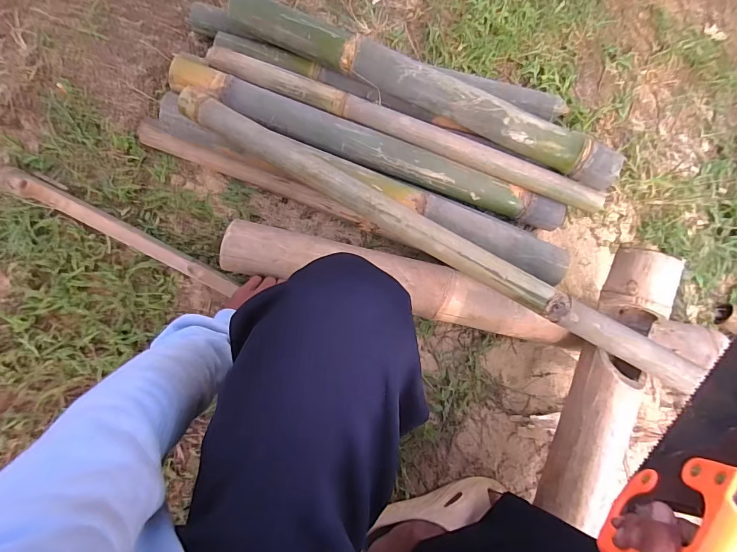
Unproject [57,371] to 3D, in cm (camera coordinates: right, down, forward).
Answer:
(-50.6, 15.6, 63.2)

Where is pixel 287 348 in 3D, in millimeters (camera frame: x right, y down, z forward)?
(-62, 56, 301)

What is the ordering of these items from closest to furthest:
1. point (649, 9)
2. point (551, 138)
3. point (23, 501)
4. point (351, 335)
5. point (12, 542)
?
point (12, 542) < point (23, 501) < point (351, 335) < point (551, 138) < point (649, 9)

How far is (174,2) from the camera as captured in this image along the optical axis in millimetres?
725

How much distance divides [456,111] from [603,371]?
45.6 centimetres

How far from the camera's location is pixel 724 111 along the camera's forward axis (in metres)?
0.827

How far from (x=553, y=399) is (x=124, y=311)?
0.752m

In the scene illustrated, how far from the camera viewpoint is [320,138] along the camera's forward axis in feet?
2.079

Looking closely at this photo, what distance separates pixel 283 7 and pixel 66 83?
1.332ft

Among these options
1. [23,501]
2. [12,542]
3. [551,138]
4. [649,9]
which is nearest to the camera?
[12,542]

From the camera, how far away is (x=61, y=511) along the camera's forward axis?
0.199 meters

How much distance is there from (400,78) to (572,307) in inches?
17.35

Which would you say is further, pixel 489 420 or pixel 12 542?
pixel 489 420

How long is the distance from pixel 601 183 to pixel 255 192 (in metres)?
0.590

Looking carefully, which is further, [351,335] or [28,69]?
[28,69]

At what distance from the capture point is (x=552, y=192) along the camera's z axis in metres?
0.652

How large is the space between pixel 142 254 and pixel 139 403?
0.432m

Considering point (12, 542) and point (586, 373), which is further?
point (586, 373)

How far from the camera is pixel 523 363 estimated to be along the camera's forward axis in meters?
0.687

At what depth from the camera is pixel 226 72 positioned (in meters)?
0.611

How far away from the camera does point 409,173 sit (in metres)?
0.652

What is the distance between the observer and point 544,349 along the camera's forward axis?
2.283ft

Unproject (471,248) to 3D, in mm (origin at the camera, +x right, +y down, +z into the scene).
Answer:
(143, -38, 541)
